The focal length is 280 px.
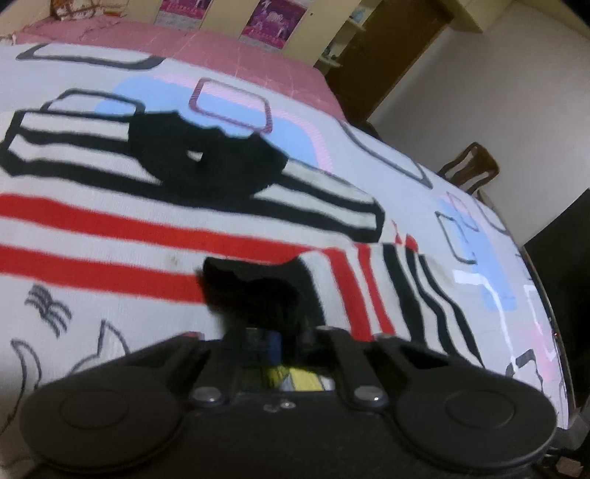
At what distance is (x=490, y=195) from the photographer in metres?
1.746

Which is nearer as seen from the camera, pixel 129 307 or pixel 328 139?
pixel 129 307

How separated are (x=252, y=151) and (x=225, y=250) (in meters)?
0.119

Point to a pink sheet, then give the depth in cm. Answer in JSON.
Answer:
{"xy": [221, 48], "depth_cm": 112.0}

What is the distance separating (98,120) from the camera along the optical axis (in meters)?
0.172

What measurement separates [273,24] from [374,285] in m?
2.351

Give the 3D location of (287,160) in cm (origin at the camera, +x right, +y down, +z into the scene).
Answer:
(-0.4, -9.1, 26.6)

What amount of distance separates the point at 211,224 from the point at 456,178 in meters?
2.432

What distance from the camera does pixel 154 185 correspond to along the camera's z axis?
0.171 m

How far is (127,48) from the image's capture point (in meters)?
0.778

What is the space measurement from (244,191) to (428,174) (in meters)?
0.532

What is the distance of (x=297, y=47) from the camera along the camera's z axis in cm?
187.1

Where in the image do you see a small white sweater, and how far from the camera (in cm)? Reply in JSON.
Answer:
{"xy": [111, 228], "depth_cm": 13.7}

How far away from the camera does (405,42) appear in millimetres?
2143

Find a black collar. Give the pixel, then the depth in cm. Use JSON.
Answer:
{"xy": [207, 158], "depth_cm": 21.3}

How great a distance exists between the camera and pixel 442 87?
2169 millimetres

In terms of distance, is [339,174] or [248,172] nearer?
[248,172]

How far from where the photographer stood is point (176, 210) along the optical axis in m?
0.170

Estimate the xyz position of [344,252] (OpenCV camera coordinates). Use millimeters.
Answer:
(43, 2, 219)

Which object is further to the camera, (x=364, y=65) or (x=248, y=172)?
(x=364, y=65)

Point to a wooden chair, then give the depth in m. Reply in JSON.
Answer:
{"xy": [468, 170], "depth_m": 1.908}
